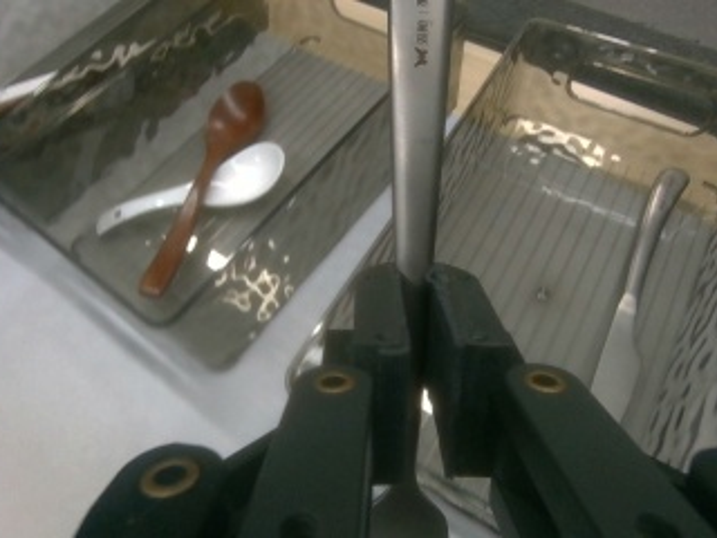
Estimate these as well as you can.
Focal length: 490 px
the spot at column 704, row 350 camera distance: 222 mm
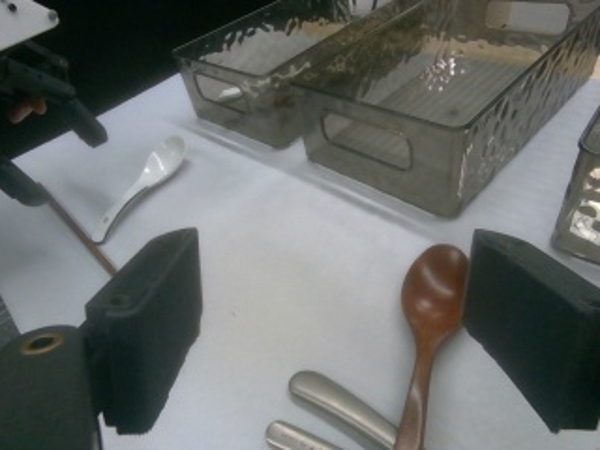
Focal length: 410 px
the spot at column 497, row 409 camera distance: 200 mm
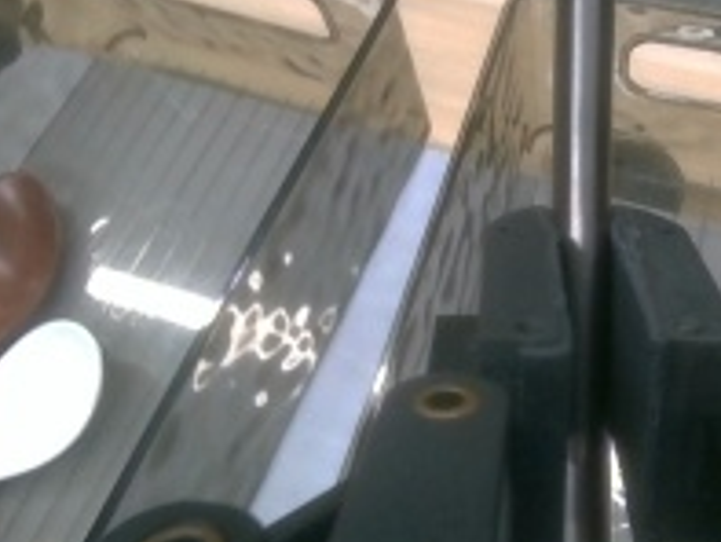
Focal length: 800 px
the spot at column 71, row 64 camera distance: 345 mm
